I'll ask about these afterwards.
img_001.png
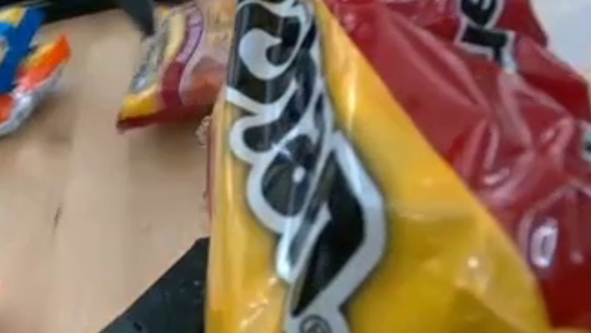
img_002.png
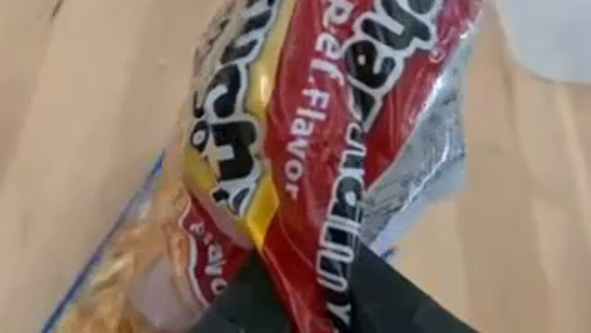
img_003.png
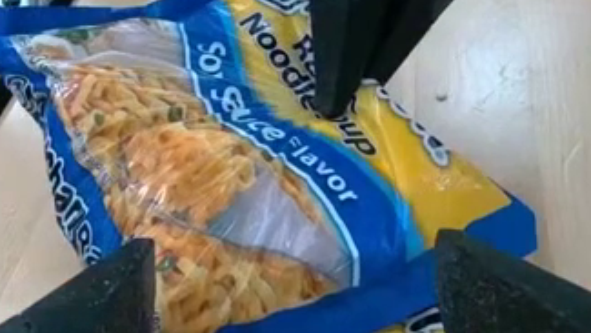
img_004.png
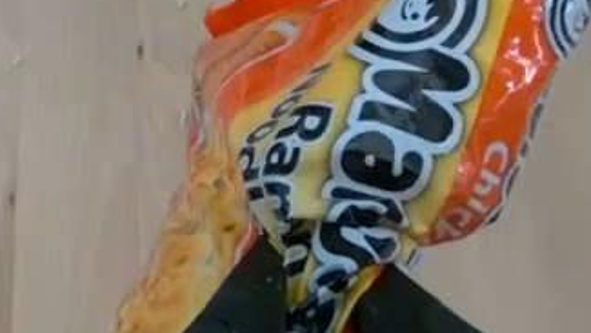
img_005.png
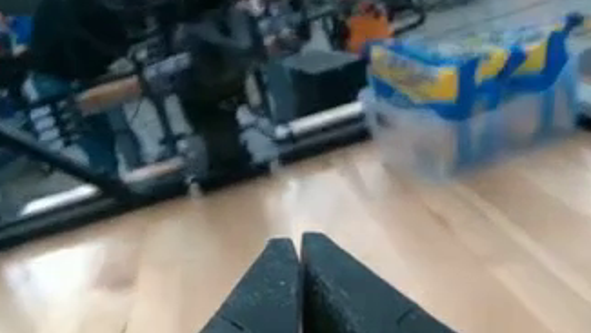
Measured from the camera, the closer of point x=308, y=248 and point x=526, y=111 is point x=308, y=248.
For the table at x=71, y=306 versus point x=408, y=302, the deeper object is the table at x=71, y=306.
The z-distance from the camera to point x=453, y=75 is 56.9 centimeters.
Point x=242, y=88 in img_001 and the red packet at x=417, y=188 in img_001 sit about 3.2 centimeters from each other.
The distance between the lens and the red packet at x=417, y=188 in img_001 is 6.0 centimeters.
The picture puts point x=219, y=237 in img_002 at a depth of 10.0 centimeters.
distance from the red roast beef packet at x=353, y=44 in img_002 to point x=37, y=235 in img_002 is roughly 20.9 centimeters
